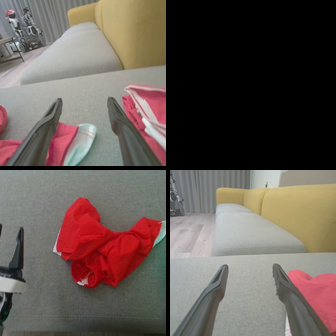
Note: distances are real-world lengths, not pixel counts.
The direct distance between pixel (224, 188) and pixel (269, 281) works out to 284.1 cm.
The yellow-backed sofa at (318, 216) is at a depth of 67.0 cm.
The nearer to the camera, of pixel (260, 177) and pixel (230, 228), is pixel (230, 228).
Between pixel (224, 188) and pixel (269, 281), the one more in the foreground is pixel (269, 281).
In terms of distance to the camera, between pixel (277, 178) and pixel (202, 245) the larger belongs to pixel (277, 178).
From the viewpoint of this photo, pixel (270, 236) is 69.4 cm away.
